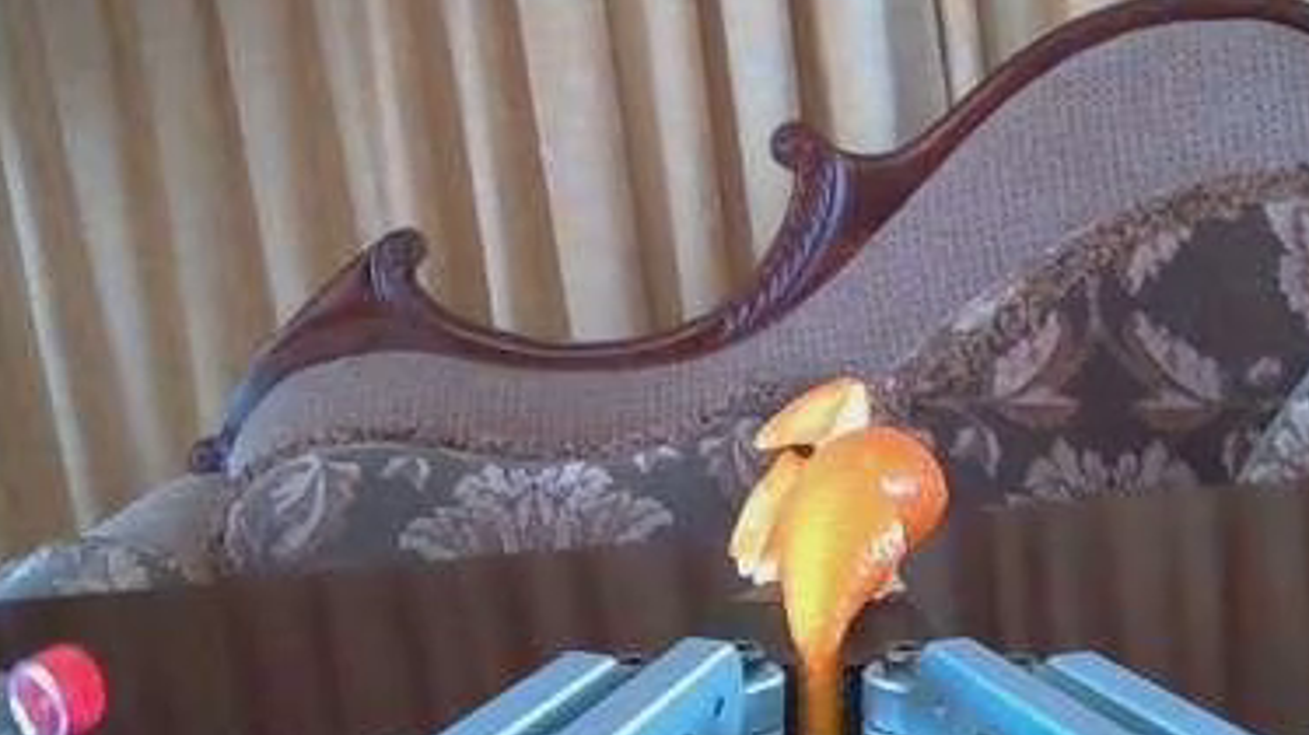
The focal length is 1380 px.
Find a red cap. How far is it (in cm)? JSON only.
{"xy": [57, 687], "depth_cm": 47.7}
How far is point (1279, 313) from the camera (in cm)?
149.3
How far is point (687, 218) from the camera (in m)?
2.378
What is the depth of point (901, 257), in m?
1.802
